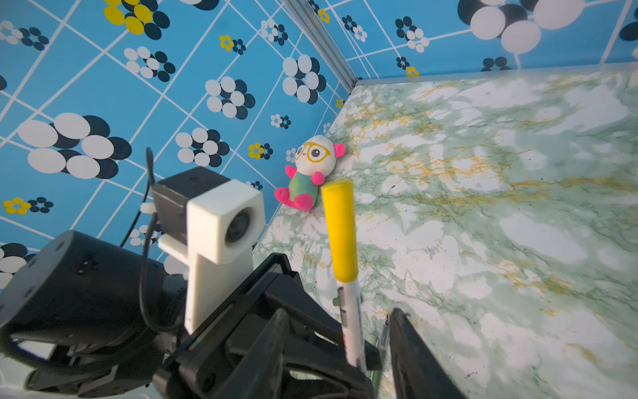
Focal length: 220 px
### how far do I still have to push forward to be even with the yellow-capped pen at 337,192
1.0 centimeters.

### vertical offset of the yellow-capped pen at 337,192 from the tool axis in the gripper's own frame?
Up: 5.2 centimeters.

